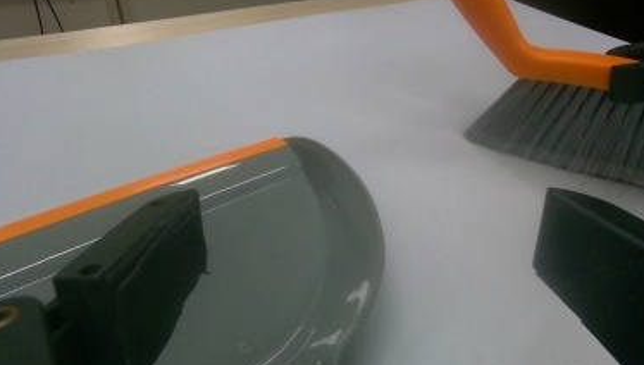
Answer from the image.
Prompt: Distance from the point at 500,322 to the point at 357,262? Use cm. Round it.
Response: Estimated: 7 centimetres.

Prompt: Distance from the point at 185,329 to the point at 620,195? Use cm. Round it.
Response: Estimated: 28 centimetres.

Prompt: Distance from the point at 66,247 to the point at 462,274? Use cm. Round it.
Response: Estimated: 19 centimetres.

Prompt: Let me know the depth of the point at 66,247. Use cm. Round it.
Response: Estimated at 18 centimetres.

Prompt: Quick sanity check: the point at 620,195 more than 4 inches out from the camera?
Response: yep

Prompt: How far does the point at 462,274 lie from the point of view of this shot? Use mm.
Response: About 192 millimetres.

